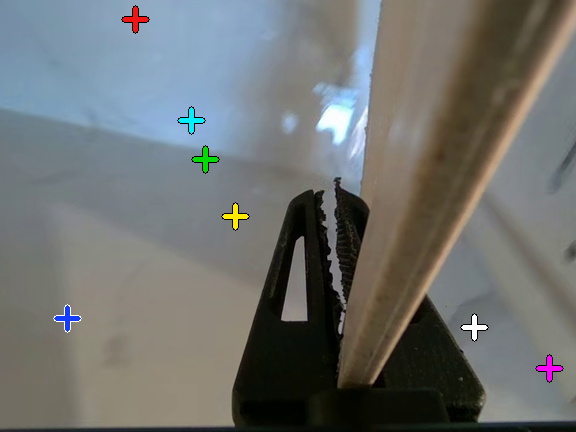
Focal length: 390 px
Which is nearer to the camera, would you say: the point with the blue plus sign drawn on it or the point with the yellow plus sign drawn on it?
the point with the blue plus sign drawn on it

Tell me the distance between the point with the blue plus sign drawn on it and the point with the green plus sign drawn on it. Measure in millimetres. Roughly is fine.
approximately 280 mm

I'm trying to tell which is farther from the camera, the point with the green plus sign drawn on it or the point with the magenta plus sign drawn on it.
the point with the green plus sign drawn on it

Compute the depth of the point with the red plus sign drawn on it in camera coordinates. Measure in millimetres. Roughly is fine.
approximately 469 mm

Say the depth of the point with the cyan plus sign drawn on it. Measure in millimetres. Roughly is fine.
approximately 514 mm

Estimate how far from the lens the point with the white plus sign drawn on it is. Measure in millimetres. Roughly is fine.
approximately 342 mm

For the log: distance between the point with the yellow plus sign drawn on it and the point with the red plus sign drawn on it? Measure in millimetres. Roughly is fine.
approximately 277 mm

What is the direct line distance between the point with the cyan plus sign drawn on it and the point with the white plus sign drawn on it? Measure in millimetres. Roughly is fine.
approximately 411 mm

